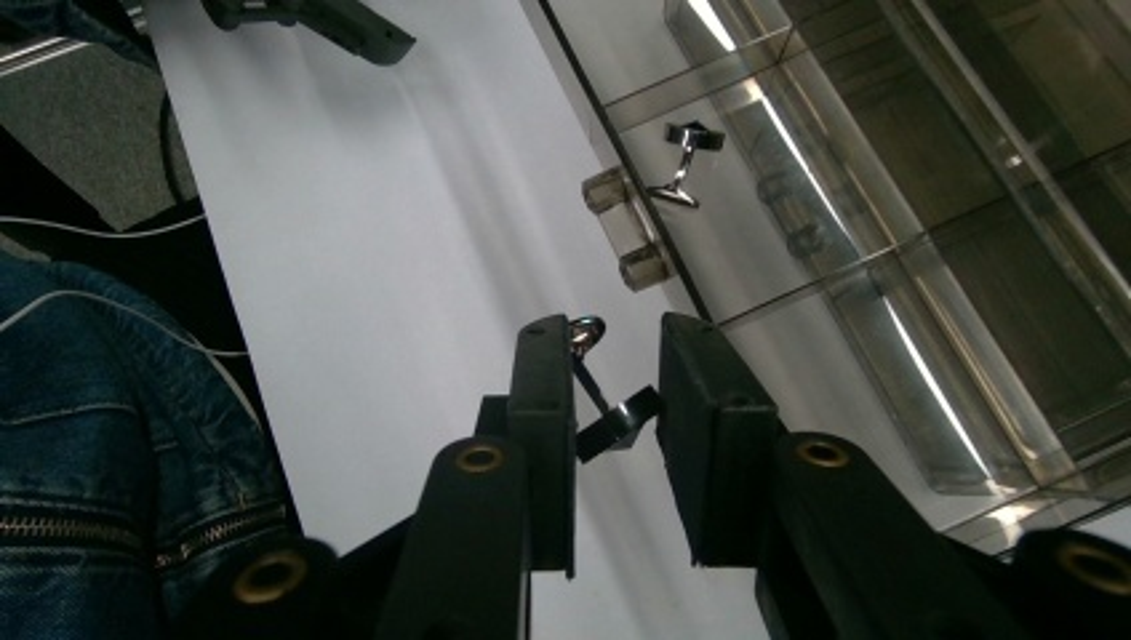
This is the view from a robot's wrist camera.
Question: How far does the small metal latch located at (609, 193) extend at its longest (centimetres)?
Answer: 3.5

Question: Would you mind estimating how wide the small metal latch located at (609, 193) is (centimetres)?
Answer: 1.2

